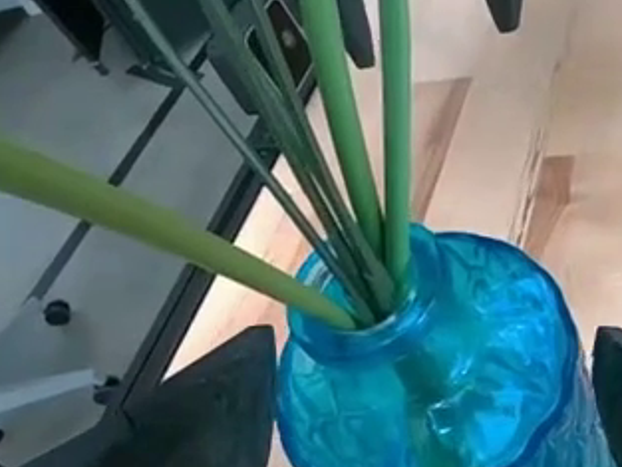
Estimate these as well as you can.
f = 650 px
From where the picture was taken, the spot at [541, 179] is about 25.3cm away.
In camera coordinates, the spot at [473, 124] has a depth of 29.2cm.
In terms of distance to the camera, between the spot at [96, 261] and the spot at [154, 450] the larger belongs to the spot at [96, 261].
The depth of the spot at [72, 80] is 287.4cm.
In the real scene, the spot at [422, 38] and the spot at [378, 60] are separated by 2.7cm, point to point.
Seen from the camera, the spot at [422, 38] lies at a depth of 35.7cm.
The image puts the spot at [378, 60] at a depth of 36.3cm.
